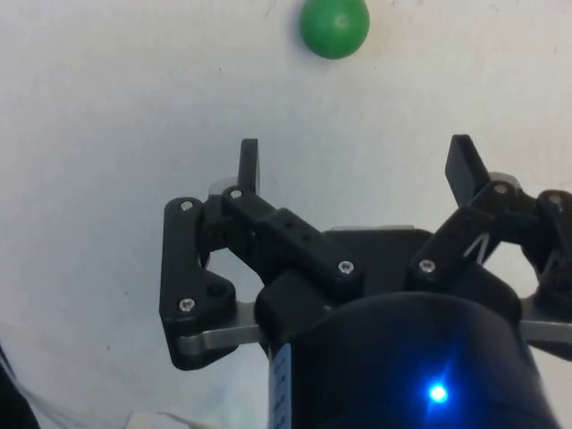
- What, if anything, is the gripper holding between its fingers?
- The gripper is not holding anything between its fingers.
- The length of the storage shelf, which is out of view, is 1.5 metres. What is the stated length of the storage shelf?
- The stated length of the storage shelf is 1.5 metres.
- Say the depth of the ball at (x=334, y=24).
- Around 0.324 metres
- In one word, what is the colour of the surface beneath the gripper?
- White
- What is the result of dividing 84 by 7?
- The result of dividing 84 by 7 is 12.
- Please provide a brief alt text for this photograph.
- An open black robotic gripper with a glowing blue light faces a green ball on a pale surface.
